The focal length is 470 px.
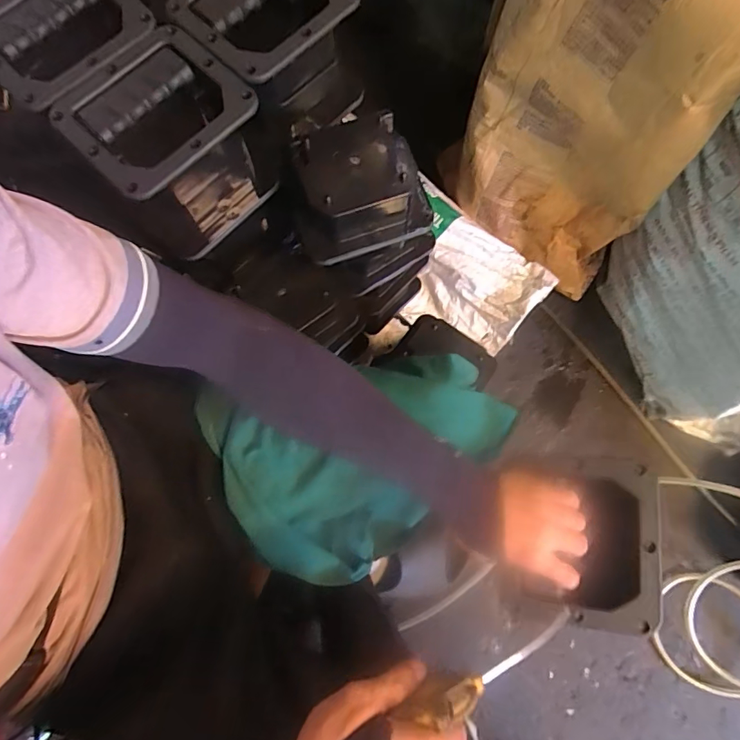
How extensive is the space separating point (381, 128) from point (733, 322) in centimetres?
57.5

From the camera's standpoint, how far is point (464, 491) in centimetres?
41.0

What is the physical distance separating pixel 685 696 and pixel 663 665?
0.167 ft

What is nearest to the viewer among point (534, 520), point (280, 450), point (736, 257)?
point (534, 520)

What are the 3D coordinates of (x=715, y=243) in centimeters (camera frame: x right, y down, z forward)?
(49.6, -18.1, 67.5)

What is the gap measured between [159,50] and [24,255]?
0.306 meters

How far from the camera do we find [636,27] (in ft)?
1.796

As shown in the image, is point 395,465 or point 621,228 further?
point 621,228

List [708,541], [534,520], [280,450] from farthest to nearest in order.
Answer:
[708,541], [280,450], [534,520]

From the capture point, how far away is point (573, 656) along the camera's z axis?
811 millimetres

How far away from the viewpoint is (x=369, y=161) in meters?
0.496

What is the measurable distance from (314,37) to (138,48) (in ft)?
0.561

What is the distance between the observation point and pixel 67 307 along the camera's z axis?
285mm

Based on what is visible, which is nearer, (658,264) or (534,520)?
(534,520)

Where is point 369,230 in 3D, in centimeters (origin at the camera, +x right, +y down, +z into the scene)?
(-0.1, -15.4, 51.9)

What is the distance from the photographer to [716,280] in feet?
2.265

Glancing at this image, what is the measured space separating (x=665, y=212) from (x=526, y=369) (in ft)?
1.138

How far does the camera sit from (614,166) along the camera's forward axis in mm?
698

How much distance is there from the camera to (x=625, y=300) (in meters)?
0.910

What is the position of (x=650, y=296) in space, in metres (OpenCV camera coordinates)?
(0.499, -0.131, 0.836)

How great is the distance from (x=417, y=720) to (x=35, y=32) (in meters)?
0.684

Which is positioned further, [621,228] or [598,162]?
[621,228]

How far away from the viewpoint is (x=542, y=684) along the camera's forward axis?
2.648ft
